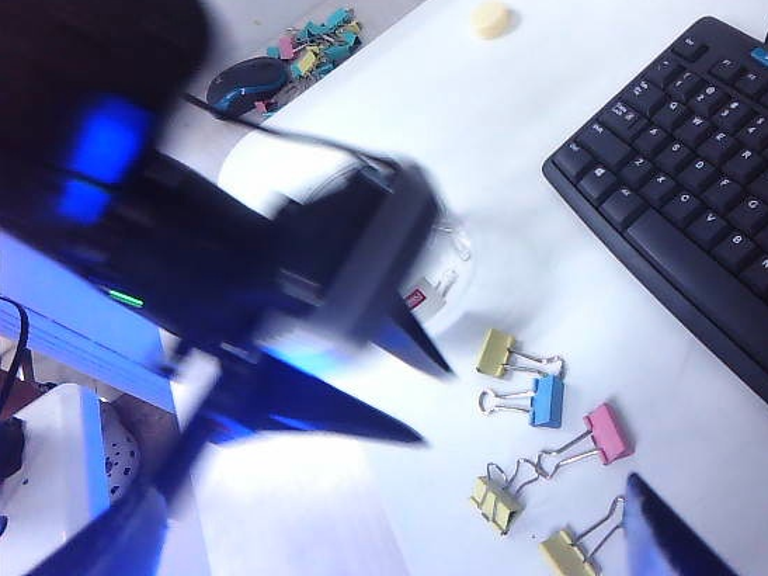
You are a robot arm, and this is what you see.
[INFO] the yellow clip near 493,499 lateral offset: Right by 1.0 in
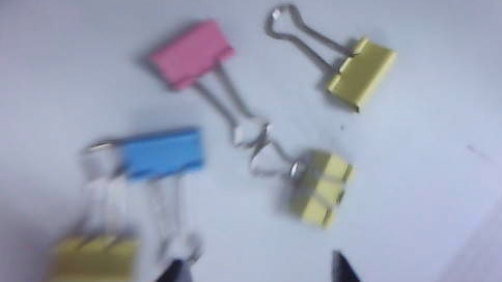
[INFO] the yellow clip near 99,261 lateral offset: Left by 2.4 in
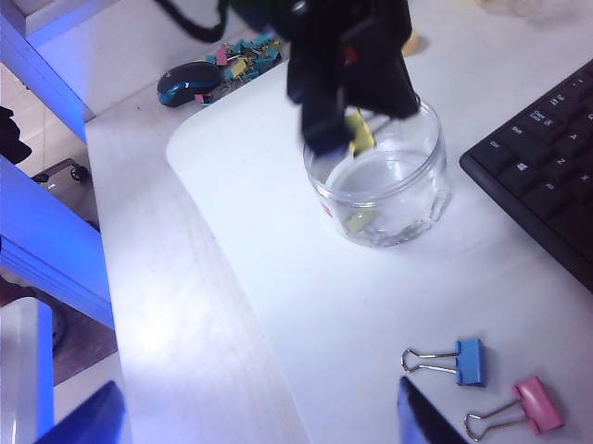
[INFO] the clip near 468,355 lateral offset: Right by 4.2 in
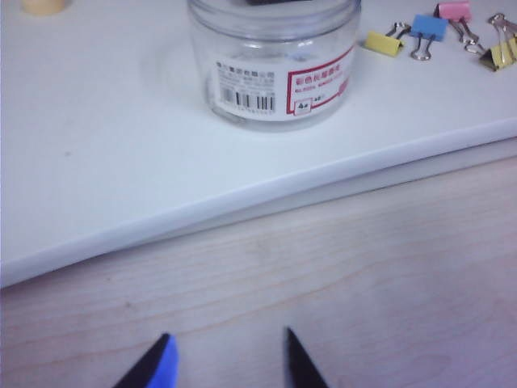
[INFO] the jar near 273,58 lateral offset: Right by 0.5 in
